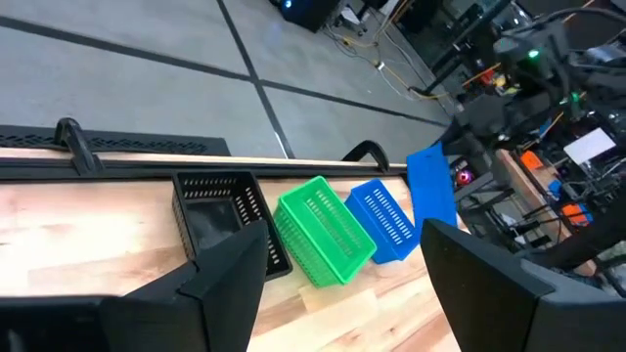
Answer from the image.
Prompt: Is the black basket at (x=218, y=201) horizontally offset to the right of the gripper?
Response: no

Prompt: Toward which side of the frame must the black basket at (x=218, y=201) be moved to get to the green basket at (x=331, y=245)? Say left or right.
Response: right

